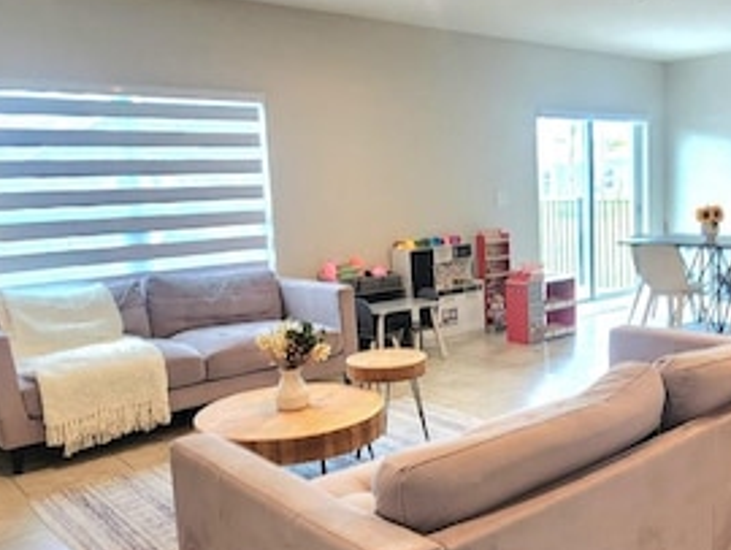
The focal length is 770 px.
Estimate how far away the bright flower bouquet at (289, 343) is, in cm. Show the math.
Edges: (256, 345), (331, 345)
Real size: about 29.2 cm
Size in pixels = 331 - 256 = 75 px
Depth = focal length * real size / size in pixels = 770 * 29.2 / 75 = 299.8 cm
